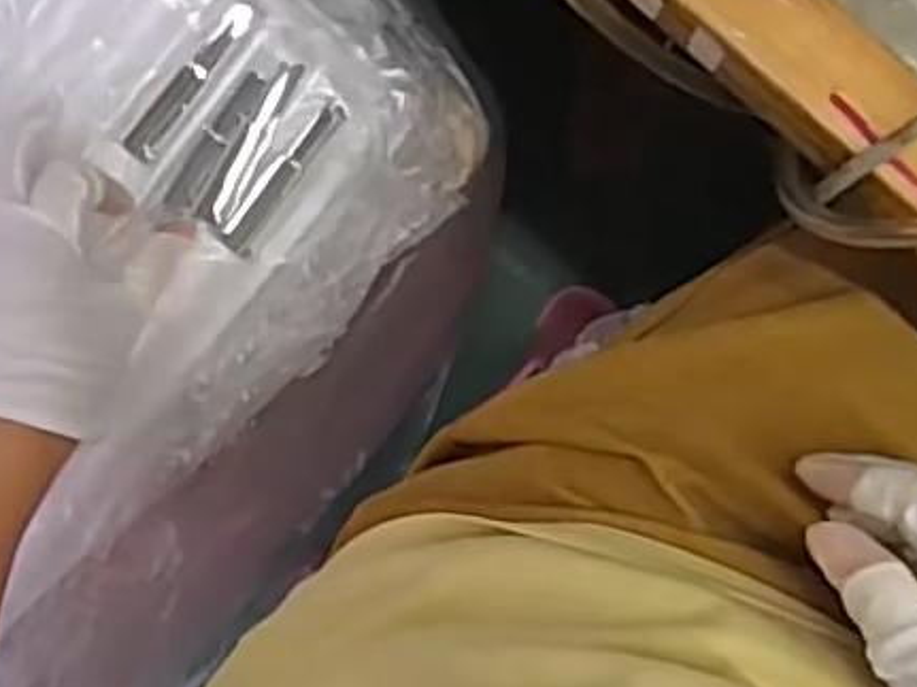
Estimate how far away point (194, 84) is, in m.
0.558
